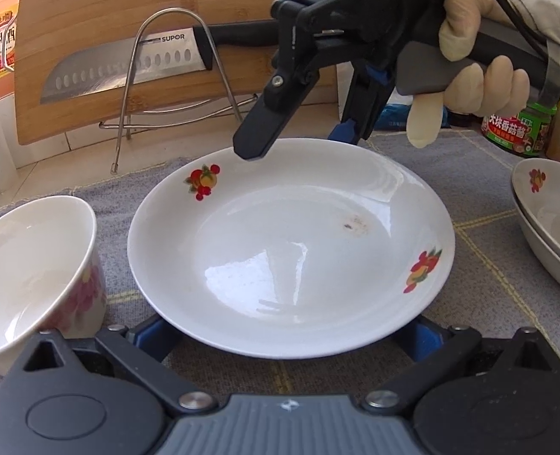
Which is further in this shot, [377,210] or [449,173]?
[449,173]

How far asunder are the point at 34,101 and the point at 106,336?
0.989 feet

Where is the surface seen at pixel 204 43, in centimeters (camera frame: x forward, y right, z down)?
(26.4, -7.4, -17.7)

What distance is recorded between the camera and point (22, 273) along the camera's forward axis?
0.146 metres

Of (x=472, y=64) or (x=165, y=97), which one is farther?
(x=165, y=97)

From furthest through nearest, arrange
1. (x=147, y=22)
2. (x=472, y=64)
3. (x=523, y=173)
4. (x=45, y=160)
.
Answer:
1. (x=45, y=160)
2. (x=147, y=22)
3. (x=523, y=173)
4. (x=472, y=64)

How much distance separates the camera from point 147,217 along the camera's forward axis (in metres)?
0.165

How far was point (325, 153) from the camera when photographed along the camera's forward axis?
221mm

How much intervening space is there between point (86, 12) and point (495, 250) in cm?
43.2

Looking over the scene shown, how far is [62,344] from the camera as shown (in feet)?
0.248

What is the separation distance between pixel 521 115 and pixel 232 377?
0.406 metres

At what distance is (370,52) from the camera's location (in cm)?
15.7

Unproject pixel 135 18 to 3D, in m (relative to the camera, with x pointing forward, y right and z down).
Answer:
(0.247, -0.149, -0.212)

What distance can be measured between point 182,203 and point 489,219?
0.748 ft

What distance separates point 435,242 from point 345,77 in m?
0.290

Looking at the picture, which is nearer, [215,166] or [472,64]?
[472,64]

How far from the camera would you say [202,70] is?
0.277 m

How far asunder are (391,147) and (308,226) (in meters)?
0.171

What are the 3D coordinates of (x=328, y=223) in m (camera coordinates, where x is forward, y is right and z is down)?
(0.195, 0.030, -0.003)

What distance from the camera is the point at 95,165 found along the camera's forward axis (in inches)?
12.04

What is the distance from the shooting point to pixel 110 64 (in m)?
0.249

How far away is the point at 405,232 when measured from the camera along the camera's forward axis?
0.171 metres

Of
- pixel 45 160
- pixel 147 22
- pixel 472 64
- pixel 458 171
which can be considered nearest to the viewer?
pixel 472 64
